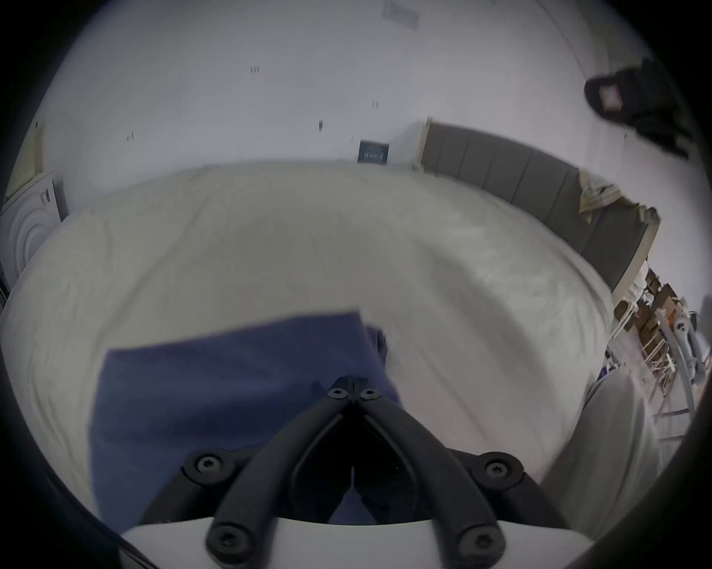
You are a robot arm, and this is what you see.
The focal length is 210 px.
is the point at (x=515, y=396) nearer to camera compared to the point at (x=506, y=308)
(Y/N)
Y
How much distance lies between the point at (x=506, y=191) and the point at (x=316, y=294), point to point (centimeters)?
81.9 cm
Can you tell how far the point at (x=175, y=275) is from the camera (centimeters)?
18.9 cm
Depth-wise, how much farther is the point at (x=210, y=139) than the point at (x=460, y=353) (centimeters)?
46.2 cm
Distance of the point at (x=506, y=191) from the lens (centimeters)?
61.7 cm
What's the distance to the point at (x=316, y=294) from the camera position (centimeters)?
21.3 cm
